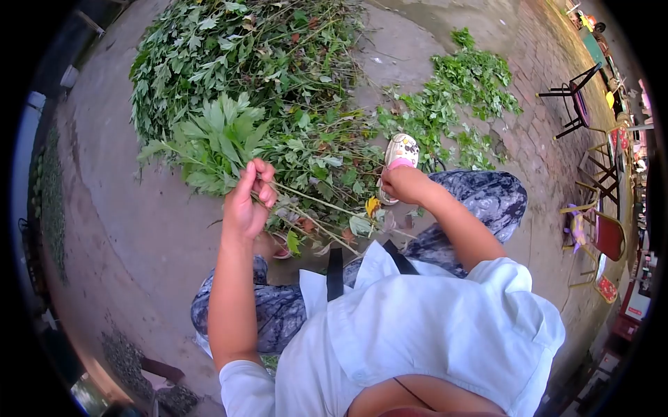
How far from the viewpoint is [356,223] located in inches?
11.59

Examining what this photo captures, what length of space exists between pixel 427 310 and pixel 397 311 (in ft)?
0.113

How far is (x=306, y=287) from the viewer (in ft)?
1.345

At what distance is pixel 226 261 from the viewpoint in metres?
0.266

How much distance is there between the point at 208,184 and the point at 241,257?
4.49 inches

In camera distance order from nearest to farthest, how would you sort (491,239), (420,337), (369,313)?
1. (420,337)
2. (369,313)
3. (491,239)

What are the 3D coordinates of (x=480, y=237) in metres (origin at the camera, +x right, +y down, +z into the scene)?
(0.244, 0.059, 0.304)

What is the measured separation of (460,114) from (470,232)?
70.1 cm

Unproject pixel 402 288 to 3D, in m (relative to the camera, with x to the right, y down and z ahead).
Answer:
(0.074, 0.098, 0.226)

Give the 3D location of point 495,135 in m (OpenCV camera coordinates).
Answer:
(0.752, -0.326, 0.775)

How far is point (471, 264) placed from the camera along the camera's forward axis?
1.068 ft

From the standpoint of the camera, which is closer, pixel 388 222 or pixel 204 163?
pixel 204 163

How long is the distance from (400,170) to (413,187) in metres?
0.047

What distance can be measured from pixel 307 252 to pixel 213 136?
0.636 m

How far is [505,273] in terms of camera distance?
0.179 metres

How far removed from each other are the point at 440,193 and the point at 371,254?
0.543 feet

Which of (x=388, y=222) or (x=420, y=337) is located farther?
(x=388, y=222)

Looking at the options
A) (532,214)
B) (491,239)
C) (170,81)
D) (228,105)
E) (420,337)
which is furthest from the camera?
(532,214)

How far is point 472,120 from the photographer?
763mm

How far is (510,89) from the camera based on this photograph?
759 mm

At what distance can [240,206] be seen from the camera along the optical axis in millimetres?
263

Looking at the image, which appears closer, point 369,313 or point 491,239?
point 369,313

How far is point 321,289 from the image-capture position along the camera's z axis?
40.1 centimetres
